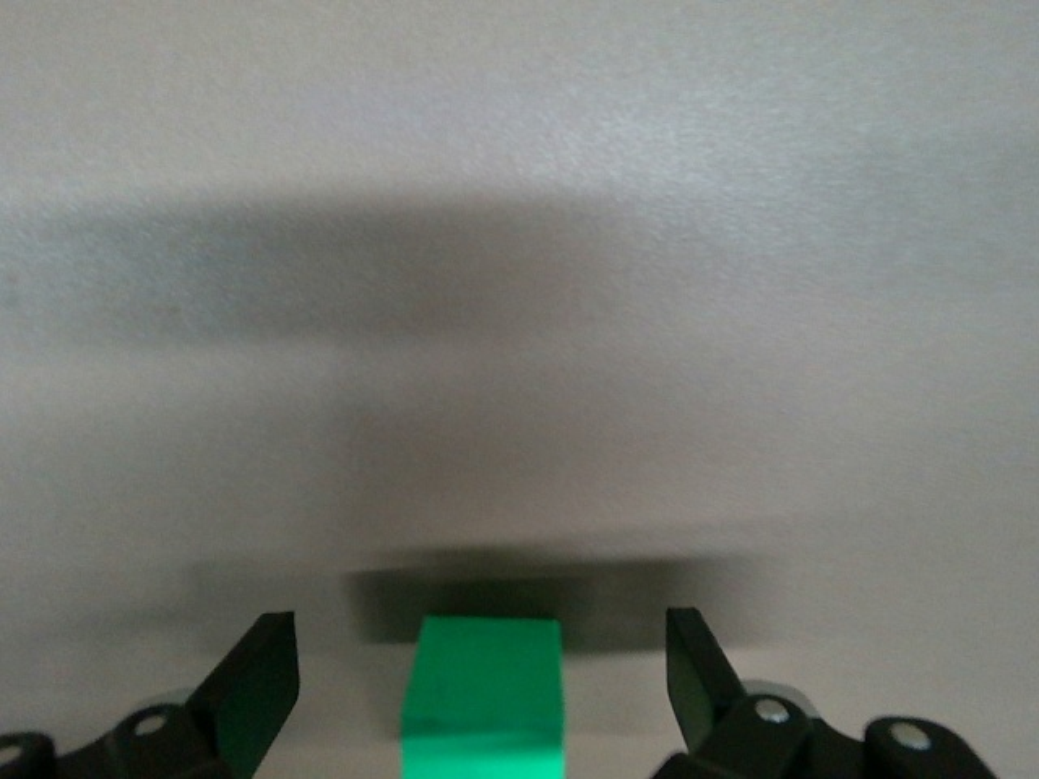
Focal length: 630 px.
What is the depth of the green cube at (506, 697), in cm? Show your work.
Actual span ≈ 3.3 cm
Endpoints: (406, 697), (562, 697)
Span in the image = 562 − 406 = 156 px
Depth = focal length × actual span ÷ span in the image = 630 × 3.3 ÷ 156 = 13.3 cm
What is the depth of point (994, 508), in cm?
15.2
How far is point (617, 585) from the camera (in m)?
0.159
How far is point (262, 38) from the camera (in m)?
0.127
